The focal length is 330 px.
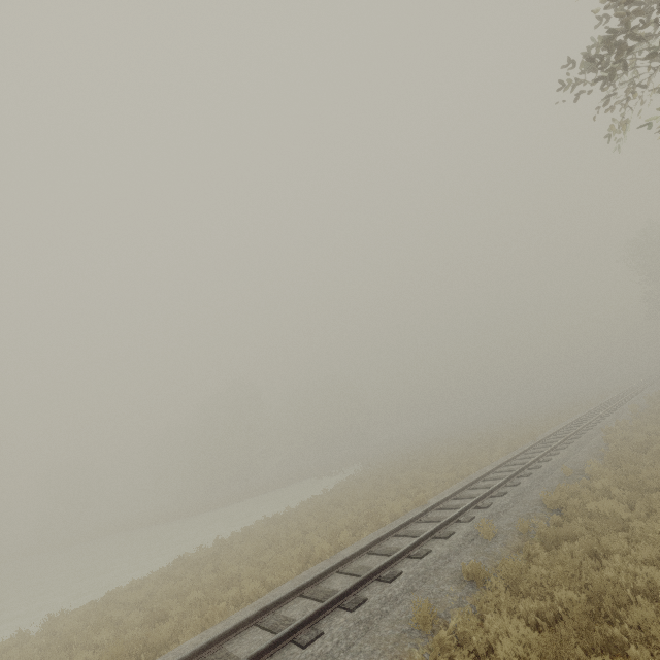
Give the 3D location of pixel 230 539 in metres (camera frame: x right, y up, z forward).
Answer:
(-5.53, -11.66, 18.33)

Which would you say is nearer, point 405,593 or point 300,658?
point 300,658

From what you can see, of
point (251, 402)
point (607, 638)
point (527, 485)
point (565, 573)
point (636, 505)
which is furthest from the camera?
point (251, 402)

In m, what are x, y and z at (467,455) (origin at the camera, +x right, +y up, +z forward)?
(10.02, -9.12, 24.02)

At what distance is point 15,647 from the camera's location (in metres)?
11.2

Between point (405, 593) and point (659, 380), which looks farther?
point (659, 380)

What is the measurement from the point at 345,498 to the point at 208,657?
16071 mm

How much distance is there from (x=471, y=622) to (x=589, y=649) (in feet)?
5.45

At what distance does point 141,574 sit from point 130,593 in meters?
8.20

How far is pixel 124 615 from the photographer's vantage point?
37.2 feet

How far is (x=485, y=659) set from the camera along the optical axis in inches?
209

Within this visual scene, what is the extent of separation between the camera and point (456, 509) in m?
11.6

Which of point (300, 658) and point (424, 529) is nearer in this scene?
point (300, 658)

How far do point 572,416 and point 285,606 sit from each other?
103 feet

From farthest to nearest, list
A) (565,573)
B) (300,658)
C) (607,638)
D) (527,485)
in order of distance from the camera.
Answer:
(527,485)
(565,573)
(300,658)
(607,638)
